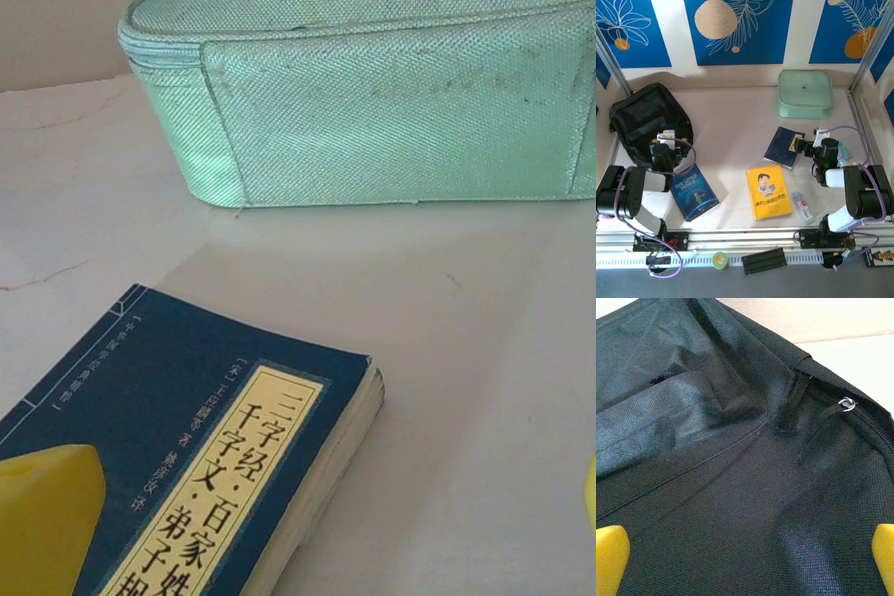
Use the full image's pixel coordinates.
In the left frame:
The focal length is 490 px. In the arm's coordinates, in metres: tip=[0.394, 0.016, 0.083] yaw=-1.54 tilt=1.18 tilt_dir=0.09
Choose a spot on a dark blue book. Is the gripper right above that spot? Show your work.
Dark blue book: pixel (179, 461)
Where the gripper would land: (372, 558)
Error right in the image ~ -0.061 m
Error up in the image ~ 0.027 m
Image right, in the arm's axes = (cos(yaw), sin(yaw)) = (cos(-1.54), sin(-1.54)) = (0.031, -1.000)
Image up, in the arm's axes = (-sin(yaw), cos(yaw)) = (1.000, 0.031)
Move = error right * image right + error up * image up = -0.061 * (0.031, -1.000) + 0.027 * (1.000, 0.031) = (0.025, 0.062) m
New position = tip + move = (0.394, 0.016) + (0.025, 0.062) = (0.419, 0.078) m
Distance to move = sqrt(0.025**2 + 0.062**2) = 0.067 m
Lined up (within 0.02 m)? 0.067 >= 0.02, so no
